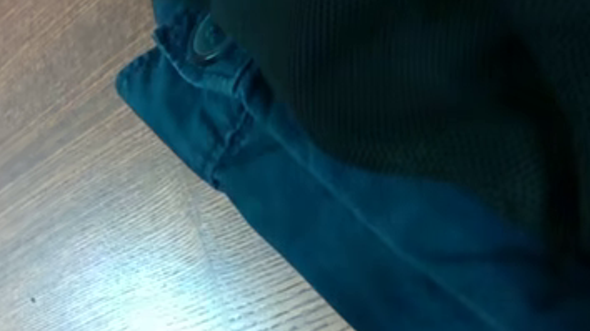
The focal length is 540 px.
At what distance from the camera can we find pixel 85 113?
286mm

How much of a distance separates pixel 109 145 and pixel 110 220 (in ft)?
0.126

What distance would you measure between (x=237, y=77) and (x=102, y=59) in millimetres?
195

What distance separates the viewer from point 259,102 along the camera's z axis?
0.111m

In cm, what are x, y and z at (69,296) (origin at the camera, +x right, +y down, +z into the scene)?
(-12.1, 7.1, 28.2)

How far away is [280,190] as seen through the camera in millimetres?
123

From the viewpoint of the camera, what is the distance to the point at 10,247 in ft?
1.004

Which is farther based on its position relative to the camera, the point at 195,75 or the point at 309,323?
the point at 309,323

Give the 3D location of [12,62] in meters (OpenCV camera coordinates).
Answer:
(-0.165, -0.060, 0.317)

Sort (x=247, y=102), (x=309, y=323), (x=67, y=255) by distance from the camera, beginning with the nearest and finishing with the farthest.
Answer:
(x=247, y=102)
(x=309, y=323)
(x=67, y=255)

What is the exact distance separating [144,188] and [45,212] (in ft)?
0.240

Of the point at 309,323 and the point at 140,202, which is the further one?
the point at 140,202

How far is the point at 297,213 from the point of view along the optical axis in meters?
0.123

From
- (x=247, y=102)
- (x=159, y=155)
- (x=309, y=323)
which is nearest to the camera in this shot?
(x=247, y=102)

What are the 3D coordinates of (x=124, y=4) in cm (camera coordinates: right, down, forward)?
(-8.7, -8.2, 28.0)

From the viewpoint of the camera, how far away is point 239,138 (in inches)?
4.86

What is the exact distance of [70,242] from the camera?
0.932 ft

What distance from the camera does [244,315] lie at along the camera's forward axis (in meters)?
0.232

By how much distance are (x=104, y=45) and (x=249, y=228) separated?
0.129 metres

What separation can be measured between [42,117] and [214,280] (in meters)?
0.145

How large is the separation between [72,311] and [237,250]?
0.111 metres

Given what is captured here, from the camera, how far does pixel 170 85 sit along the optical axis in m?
0.132
